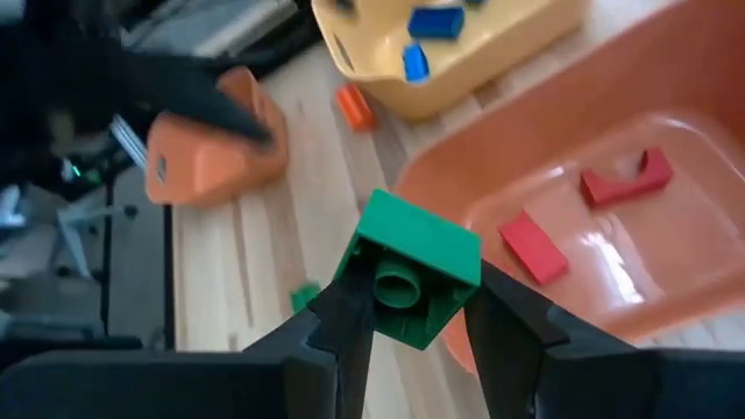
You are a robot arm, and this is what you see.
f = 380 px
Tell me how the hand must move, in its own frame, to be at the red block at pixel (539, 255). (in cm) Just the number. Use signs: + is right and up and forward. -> 12.7, -8.9, 18.9
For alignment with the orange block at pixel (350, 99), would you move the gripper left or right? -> left
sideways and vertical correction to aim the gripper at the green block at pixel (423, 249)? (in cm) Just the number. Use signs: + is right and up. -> 0.0, 1.7
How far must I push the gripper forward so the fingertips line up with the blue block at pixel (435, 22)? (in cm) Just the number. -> 40.1
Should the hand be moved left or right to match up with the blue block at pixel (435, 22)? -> right
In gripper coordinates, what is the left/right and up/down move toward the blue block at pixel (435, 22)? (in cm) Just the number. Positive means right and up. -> 6.0, 11.2
